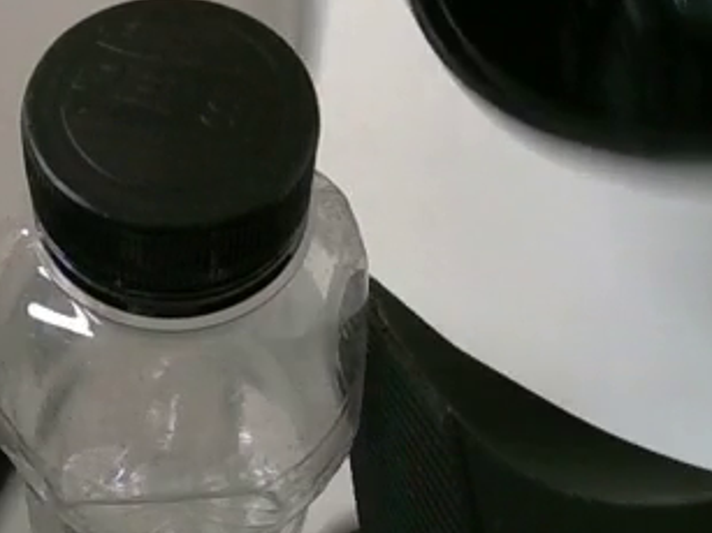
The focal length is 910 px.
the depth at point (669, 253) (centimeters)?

That's 55.3 centimeters.

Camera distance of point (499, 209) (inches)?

25.3 inches or so.

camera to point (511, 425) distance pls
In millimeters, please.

About 91 millimeters.

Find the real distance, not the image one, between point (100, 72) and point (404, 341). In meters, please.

Around 0.050 meters.

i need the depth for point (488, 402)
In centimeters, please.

Roughly 9.7 centimeters from the viewpoint.

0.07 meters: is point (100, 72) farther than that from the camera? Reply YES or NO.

YES.

